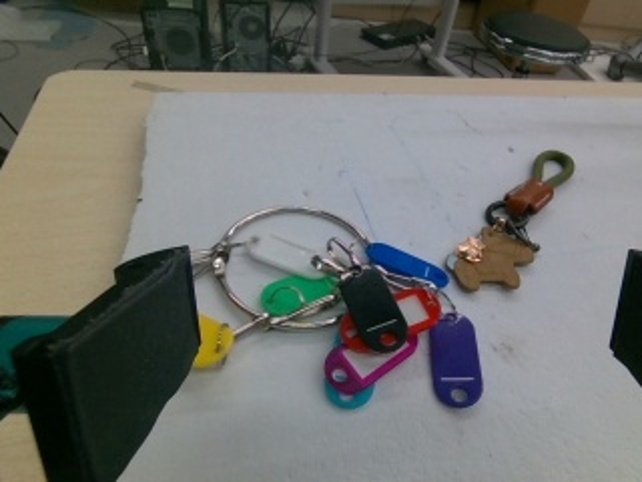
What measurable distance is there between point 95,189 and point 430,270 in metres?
0.22

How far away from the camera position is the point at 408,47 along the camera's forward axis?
86.53 inches

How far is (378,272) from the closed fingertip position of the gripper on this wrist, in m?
0.10

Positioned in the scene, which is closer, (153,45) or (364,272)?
(364,272)

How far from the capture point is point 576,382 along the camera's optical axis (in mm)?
195

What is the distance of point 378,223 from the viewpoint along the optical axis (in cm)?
26.5

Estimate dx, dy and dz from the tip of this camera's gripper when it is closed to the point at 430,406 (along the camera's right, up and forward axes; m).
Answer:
(0.027, -0.064, 0.071)

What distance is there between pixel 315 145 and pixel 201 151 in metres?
0.08

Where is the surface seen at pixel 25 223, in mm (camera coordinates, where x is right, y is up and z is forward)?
(-169, 10, 265)

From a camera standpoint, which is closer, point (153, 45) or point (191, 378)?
point (191, 378)

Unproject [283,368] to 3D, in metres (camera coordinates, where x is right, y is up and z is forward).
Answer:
(-0.016, -0.056, 0.192)

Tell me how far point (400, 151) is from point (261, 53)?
4.597 ft

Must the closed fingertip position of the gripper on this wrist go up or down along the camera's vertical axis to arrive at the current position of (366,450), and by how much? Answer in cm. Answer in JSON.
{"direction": "down", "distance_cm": 7.5}

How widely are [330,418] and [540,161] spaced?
259mm

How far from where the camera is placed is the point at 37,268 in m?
0.24

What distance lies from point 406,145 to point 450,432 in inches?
8.63

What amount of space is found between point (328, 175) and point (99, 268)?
0.479ft

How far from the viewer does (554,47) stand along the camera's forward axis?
3.694 feet

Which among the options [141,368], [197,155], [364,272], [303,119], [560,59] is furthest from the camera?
[560,59]

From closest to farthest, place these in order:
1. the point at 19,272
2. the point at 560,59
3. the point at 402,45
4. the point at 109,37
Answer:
the point at 19,272 → the point at 560,59 → the point at 109,37 → the point at 402,45

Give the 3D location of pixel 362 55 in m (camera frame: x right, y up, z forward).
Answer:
(0.199, 0.882, 2.056)

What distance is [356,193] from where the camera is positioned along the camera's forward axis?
0.28 metres

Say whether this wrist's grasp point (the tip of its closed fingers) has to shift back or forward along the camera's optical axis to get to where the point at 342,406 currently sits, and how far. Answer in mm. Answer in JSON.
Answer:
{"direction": "forward", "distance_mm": 68}

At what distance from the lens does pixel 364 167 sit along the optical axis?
305 mm

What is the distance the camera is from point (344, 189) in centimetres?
28.6

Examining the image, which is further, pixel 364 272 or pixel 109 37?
pixel 109 37

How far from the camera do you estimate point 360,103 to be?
37.4 centimetres
